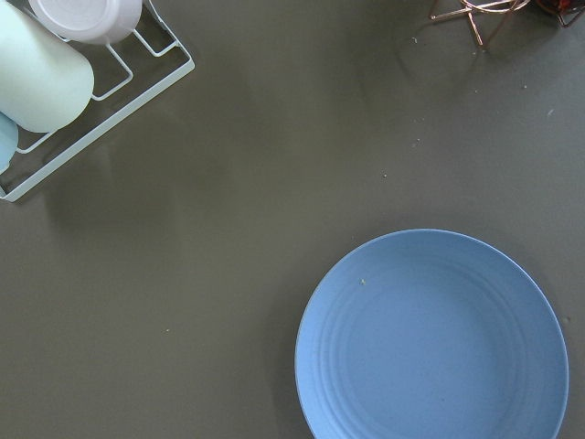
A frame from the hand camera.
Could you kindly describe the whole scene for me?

A dark grey surface with a few scattered crumbs is seen from above, with an empty blue plate at the lower right, partly cut off by the bottom edge. At the upper left, a white wire rack holds several pale, rounded items. Part of a copper-coloured wire object is visible at the top right.

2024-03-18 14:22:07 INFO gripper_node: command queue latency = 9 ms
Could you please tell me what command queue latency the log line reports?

9 ms

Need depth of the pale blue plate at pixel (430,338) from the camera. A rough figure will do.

Around 38 centimeters.

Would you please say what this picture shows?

The picture shows a blue plate on a dark grey surface, with part of a white wire rack holding some pale items at the upper left.

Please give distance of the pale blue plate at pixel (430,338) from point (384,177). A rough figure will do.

I'd say 15 centimeters.

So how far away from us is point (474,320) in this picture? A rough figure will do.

Around 38 centimeters.

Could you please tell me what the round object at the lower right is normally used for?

It is a plate, which is normally used for serving or eating food.

